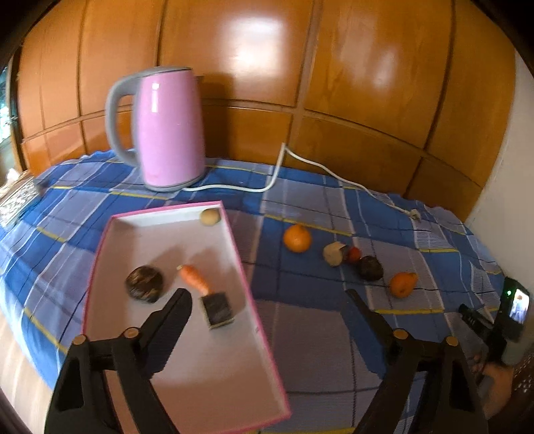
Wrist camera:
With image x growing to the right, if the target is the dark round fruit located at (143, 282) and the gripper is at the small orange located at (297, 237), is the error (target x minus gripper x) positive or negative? Negative
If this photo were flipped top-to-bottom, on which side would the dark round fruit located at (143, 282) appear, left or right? Left
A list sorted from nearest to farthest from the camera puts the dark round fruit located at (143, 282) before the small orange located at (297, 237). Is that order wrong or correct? Correct
